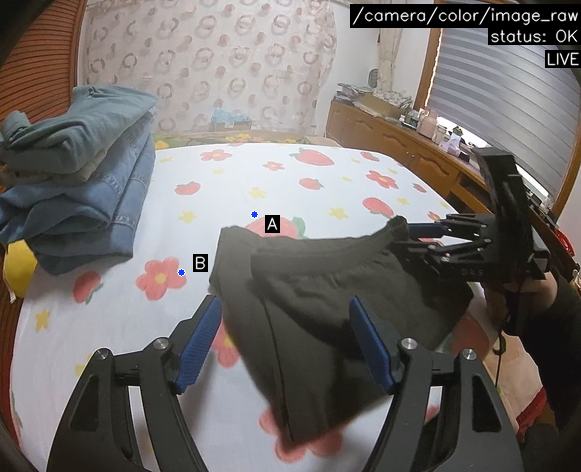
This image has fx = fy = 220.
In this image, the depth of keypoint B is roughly 17.6 cm.
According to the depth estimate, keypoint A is 24.9 cm from the camera.
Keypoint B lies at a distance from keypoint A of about 10.7 cm.
